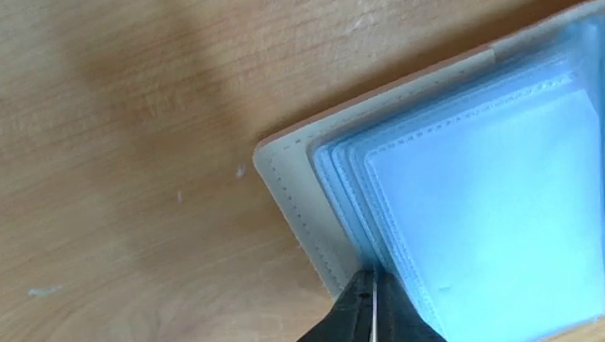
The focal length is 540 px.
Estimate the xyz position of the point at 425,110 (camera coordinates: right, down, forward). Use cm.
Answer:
(2.8, -1.4, 12.2)

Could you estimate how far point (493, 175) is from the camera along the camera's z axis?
128mm

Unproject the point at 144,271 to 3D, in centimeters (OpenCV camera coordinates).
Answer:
(-3.7, 2.4, 13.4)

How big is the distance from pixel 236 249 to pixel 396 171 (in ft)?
0.145

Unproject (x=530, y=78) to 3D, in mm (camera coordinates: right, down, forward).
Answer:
(52, -21, 119)

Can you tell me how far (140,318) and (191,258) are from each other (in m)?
0.022

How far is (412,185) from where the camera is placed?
0.418 feet

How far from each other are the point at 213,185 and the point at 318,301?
0.047 meters

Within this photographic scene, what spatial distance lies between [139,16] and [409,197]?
69 mm

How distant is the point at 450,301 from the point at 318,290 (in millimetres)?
38

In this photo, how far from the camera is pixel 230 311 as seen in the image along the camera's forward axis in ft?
0.476

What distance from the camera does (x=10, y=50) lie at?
0.106 m

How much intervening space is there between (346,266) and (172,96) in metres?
0.061

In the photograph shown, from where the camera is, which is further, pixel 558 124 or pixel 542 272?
pixel 542 272

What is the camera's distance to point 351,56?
12.0 centimetres

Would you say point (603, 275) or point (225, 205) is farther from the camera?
point (603, 275)

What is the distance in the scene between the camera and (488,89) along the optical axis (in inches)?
4.74

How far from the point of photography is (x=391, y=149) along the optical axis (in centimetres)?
12.2

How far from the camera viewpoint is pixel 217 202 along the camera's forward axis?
0.424ft

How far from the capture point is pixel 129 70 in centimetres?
11.2
